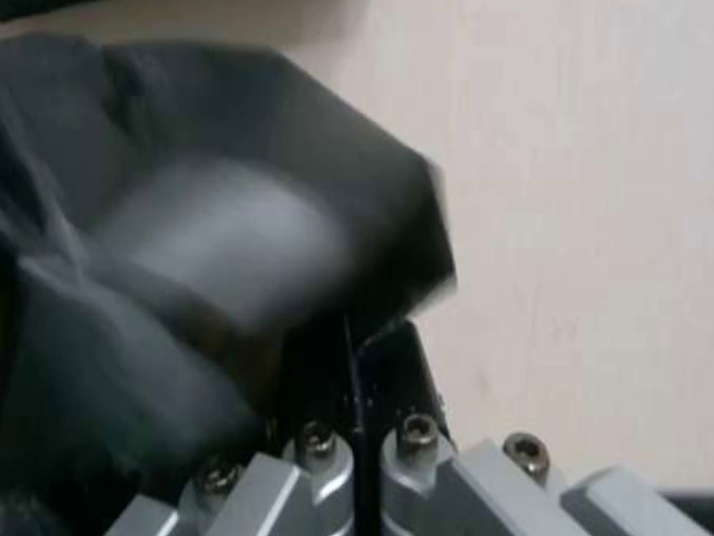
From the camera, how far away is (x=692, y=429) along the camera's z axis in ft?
1.733

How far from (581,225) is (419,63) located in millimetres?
173

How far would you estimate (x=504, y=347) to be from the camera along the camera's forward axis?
0.489 metres

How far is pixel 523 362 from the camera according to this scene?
0.496 metres

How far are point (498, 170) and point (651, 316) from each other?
0.180m

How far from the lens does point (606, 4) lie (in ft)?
1.252

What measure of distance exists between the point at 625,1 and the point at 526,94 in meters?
0.079

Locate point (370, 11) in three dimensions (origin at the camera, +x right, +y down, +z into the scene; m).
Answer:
(0.009, -0.142, 0.378)

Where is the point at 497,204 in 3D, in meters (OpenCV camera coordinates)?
(0.114, -0.040, 0.436)

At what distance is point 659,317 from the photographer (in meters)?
0.480

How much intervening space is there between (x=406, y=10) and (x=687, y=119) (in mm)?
226

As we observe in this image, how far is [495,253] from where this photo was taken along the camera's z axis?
1.487ft

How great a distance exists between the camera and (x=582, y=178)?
0.430 m

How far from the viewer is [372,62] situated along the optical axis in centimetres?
39.1

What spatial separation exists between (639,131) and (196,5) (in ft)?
1.138

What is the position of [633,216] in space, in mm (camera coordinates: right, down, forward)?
(225, -32, 444)

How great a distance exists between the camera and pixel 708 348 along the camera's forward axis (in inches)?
19.46

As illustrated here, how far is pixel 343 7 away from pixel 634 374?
366mm
